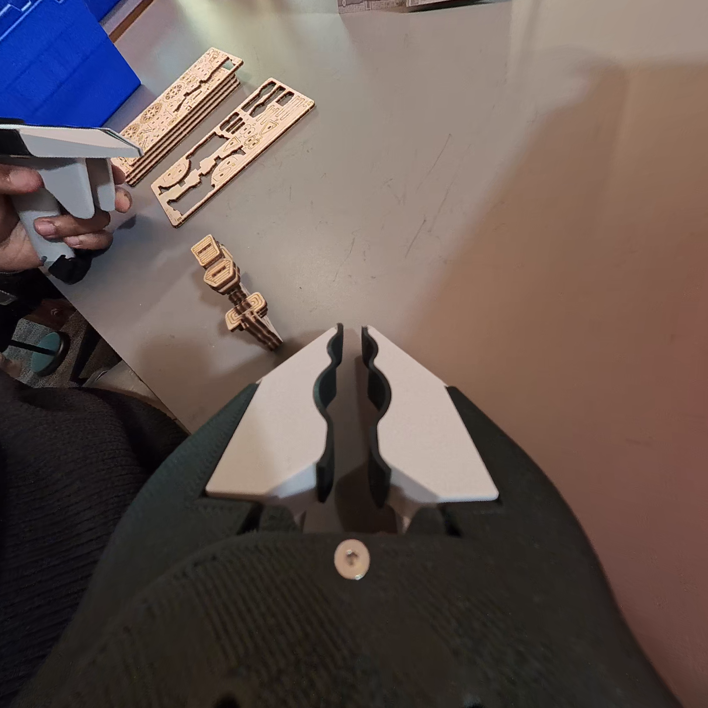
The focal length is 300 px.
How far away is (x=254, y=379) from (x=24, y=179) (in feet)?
0.76

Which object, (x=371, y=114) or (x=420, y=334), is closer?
(x=420, y=334)

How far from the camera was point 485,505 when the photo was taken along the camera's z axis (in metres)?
0.06

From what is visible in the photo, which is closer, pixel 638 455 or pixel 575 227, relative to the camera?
pixel 638 455

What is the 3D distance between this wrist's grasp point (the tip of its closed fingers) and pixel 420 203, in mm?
95

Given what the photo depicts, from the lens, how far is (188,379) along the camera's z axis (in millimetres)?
197

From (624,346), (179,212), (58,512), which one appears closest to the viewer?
(624,346)

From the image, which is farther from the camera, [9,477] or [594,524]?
[9,477]

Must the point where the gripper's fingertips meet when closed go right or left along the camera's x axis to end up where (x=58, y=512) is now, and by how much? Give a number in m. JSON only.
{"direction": "left", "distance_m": 0.170}

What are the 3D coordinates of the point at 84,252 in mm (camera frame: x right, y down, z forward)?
(-265, -100, 292)

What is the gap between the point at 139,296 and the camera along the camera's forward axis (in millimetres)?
249

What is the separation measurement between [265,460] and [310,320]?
119 mm

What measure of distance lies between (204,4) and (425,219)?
619mm

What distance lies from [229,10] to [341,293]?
1.758 feet

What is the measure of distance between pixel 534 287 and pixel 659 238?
5.4 cm

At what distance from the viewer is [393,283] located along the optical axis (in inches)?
6.71

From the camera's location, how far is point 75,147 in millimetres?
204

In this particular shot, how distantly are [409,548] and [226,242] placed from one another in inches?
9.76

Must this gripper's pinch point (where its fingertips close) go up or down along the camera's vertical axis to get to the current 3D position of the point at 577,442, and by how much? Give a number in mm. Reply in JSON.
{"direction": "down", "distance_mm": 49}

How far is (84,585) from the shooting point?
0.512ft

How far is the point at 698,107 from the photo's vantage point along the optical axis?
147mm

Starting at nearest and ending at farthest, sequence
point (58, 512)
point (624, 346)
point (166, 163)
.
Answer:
point (624, 346) < point (58, 512) < point (166, 163)

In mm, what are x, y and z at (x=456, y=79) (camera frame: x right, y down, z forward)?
(74, -197, 213)

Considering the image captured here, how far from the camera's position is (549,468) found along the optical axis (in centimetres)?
11.6

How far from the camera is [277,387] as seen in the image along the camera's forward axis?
9.3 cm

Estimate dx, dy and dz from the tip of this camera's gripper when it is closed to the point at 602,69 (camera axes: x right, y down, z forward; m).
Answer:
(0.146, -0.153, 0.022)

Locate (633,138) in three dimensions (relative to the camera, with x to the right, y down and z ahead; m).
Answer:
(0.144, -0.110, 0.152)
